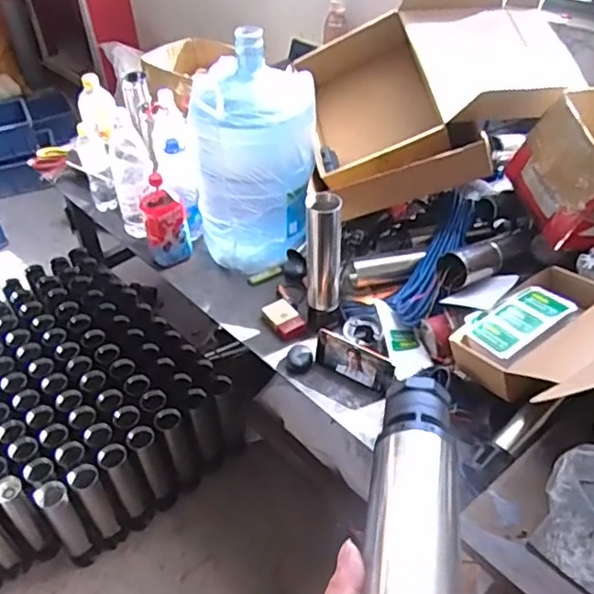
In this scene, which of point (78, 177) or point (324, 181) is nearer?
point (324, 181)

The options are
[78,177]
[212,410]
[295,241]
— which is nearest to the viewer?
[295,241]

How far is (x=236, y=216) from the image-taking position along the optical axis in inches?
54.10

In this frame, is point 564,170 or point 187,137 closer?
point 564,170

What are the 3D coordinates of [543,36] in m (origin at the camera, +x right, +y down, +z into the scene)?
(0.559, -0.593, 1.399)

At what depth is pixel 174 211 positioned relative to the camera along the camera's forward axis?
1.372 m

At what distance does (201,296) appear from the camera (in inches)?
54.25

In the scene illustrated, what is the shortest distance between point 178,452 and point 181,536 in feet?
0.761

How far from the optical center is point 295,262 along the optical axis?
1429mm

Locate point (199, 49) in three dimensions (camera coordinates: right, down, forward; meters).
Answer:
(-0.361, -0.912, 2.274)

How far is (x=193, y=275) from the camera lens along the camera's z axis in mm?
1429

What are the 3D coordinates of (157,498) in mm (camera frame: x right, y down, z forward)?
(-373, 537, 1644)

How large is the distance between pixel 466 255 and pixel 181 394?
0.816m

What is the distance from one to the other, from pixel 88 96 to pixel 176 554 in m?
1.295

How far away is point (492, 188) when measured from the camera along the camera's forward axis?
1.426 meters

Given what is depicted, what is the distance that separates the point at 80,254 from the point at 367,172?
120.4cm

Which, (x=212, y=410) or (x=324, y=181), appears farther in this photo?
(x=212, y=410)

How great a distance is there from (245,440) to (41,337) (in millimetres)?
650

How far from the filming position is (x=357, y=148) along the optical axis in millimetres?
1560

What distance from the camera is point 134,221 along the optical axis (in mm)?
1571

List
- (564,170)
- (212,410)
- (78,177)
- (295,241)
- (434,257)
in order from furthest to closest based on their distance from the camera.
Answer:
1. (78,177)
2. (212,410)
3. (295,241)
4. (434,257)
5. (564,170)

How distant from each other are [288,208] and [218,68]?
1.138ft

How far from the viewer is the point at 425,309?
1.216 m
